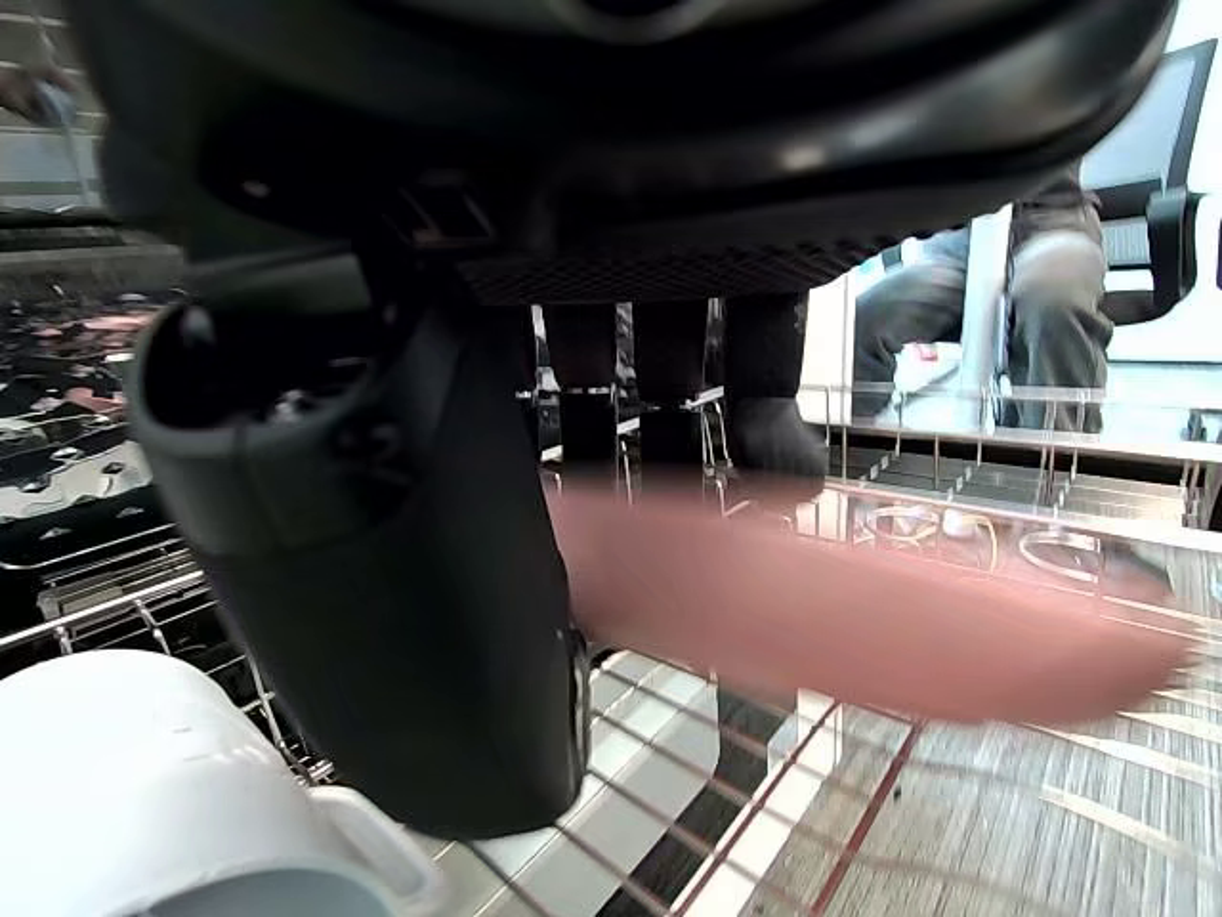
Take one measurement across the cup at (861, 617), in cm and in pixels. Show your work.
Physical size ≈ 2.9 cm
Endpoints: (841, 702), (877, 551)
Size in the image = sqrt((877 - 841)^2 + (702 - 551)^2) = 155 px
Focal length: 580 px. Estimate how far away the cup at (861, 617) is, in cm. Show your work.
Depth = focal length * physical size / size in the image = 580 * 2.9 / 155 = 10.9 cm
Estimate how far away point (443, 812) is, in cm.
6.4
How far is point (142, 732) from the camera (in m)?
0.149
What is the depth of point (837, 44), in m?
0.043
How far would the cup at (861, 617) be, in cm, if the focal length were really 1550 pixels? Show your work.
Depth = focal length * physical size / size in the image = 1550 * 2.9 / 155 = 29.0 cm
